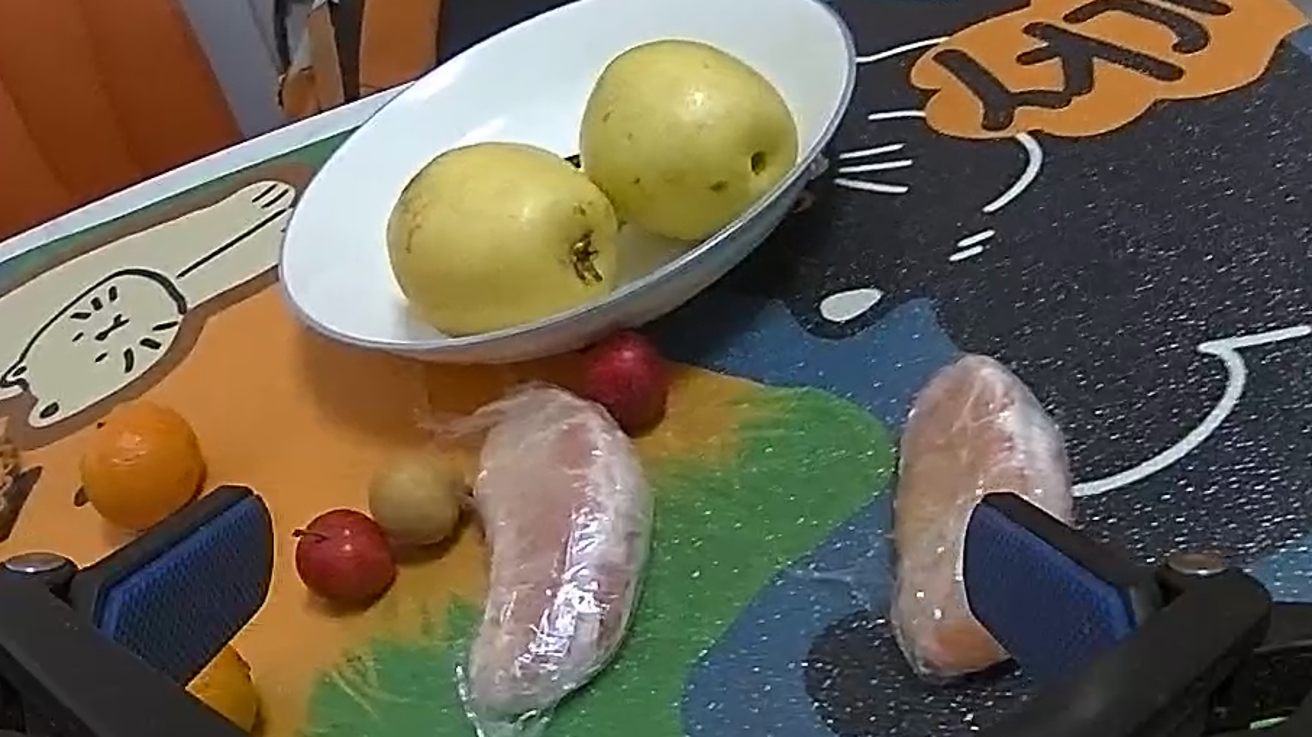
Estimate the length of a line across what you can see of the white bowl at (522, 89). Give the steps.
Physical span ~ 19.5 cm
Edges: (296, 312), (854, 42)
Span in the image = sqrt((854 - 296)**2 + (312 - 42)**2) = 620 px
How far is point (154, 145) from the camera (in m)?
1.088
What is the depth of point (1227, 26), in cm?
33.3
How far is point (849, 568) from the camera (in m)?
0.231
